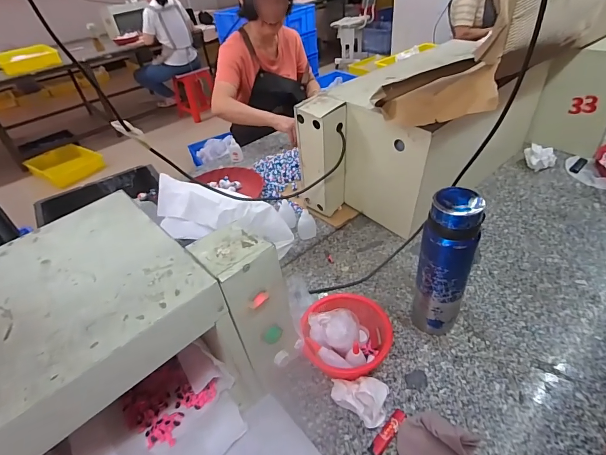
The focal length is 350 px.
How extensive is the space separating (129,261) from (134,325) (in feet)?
0.33

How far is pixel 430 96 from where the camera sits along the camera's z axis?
0.60m

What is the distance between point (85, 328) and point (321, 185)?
0.59m

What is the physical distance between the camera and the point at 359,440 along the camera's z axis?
1.675ft

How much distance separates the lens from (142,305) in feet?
1.22

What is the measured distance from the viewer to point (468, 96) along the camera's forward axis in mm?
534

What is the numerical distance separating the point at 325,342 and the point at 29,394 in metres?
0.39

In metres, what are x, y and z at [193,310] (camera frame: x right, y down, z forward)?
(-0.120, 0.092, 0.382)

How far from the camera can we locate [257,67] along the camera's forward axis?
53.63 inches

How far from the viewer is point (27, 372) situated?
32.4cm

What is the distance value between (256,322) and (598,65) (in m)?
1.07

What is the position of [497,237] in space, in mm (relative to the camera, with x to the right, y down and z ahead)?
(448, 24, 799)

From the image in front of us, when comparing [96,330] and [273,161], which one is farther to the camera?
[273,161]

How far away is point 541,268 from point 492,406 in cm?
33.7

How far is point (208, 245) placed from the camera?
0.44 m

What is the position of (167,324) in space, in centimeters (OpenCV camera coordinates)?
(-14.2, 10.2, 36.3)

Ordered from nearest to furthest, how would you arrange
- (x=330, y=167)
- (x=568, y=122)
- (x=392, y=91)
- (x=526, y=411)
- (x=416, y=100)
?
(x=526, y=411)
(x=416, y=100)
(x=392, y=91)
(x=330, y=167)
(x=568, y=122)

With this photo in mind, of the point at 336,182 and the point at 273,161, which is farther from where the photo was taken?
the point at 273,161

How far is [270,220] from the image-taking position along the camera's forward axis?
0.81 m

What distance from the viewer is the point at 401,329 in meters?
0.65

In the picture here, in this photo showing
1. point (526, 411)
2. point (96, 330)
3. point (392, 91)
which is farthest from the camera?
point (392, 91)

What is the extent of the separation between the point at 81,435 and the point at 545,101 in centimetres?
131.8

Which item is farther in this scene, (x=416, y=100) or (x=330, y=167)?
(x=330, y=167)
